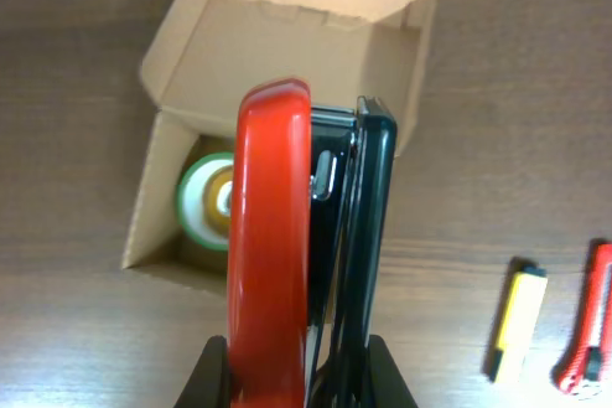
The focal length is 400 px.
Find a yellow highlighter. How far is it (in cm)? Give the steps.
Location: (528, 288)
Edge pixels: (502, 382), (533, 267)
Size in the image = √((533 − 502)² + (382 − 267)²) = 119 px
Real size ≈ 11.5 cm
Depth = focal length × real size ÷ size in the image = 400 × 11.5 ÷ 119 = 38.7 cm
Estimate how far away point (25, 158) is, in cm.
44.8
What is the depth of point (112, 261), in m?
0.43
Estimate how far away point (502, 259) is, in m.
0.39
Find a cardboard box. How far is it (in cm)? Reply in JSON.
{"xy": [233, 42], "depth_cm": 34.5}
